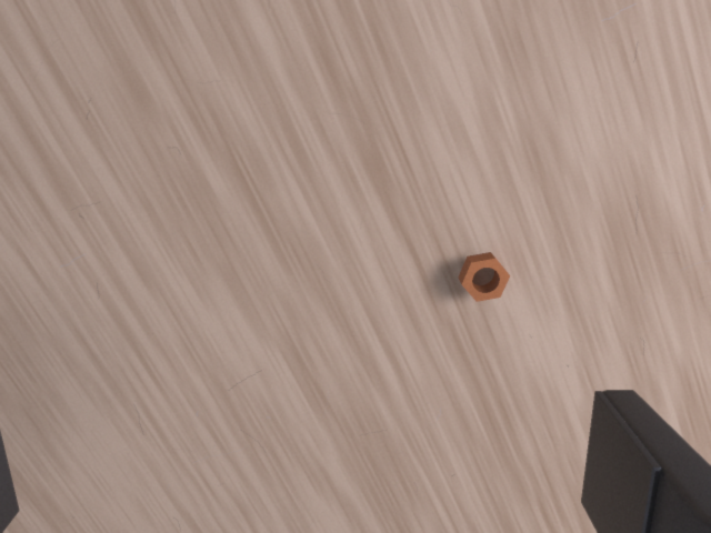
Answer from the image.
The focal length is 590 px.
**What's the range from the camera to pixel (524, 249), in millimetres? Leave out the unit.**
181

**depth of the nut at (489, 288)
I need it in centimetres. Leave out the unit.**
18.1

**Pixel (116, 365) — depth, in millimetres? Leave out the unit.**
192

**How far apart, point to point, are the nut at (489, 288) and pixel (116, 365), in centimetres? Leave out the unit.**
12.3

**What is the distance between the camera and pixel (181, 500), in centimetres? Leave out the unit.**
21.0

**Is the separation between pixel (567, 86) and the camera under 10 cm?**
No

